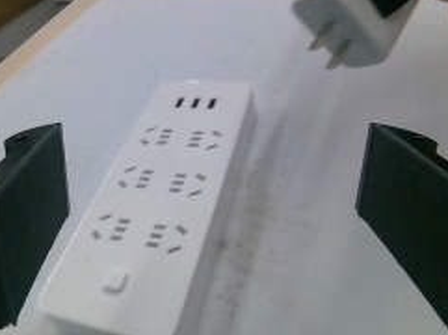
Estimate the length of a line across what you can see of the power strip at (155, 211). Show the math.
Physical size ≈ 8.9 cm
Edge pixels: (97, 194), (222, 231)
Apparent size = √((222 - 97)² + (231 - 194)²) = 130 px
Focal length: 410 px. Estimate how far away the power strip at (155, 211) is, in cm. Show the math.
Depth = focal length · physical size / apparent size = 410 · 8.9 / 130 = 28.1 cm
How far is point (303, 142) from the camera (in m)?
0.314
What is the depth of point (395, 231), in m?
0.093
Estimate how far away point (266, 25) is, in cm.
45.8
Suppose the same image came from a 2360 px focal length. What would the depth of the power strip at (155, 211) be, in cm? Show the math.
Depth = focal length · physical size / apparent size = 2360 · 8.9 / 130 = 161.6 cm
